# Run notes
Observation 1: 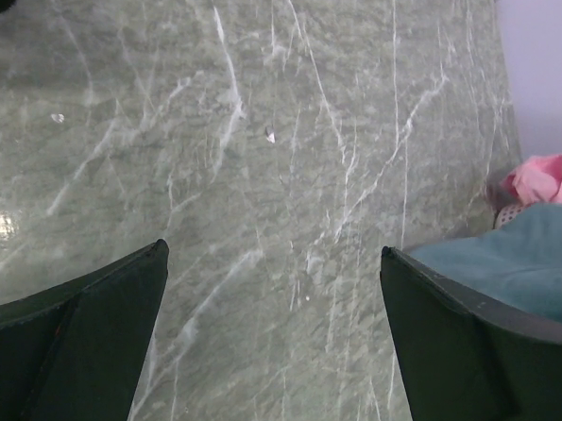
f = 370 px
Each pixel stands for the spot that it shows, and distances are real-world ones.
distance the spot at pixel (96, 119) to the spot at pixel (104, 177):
1.7in
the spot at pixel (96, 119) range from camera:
10.5in
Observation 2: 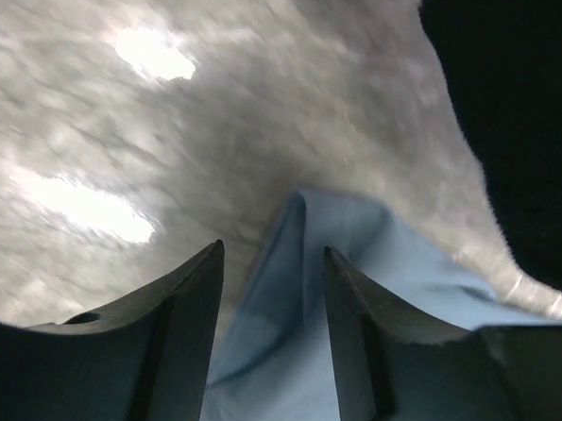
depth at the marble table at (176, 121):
5.8in
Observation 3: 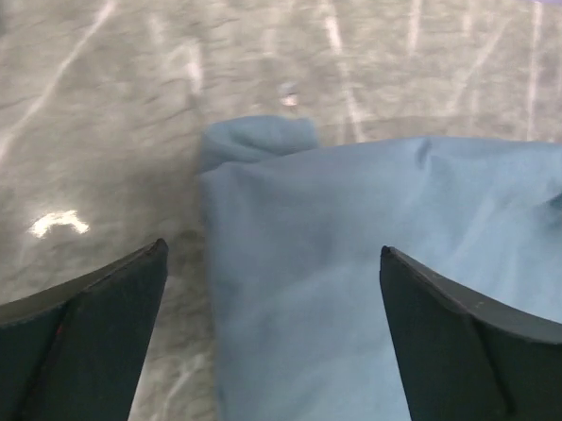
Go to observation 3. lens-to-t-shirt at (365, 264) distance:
9.0in
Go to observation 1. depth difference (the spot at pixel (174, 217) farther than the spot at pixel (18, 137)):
2.1in
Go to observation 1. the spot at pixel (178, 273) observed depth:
11.4in
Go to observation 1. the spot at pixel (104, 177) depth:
10.4in
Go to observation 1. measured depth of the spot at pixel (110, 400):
4.1in
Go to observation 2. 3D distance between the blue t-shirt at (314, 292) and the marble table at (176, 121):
3.9in
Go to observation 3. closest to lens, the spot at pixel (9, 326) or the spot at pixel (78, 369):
the spot at pixel (9, 326)
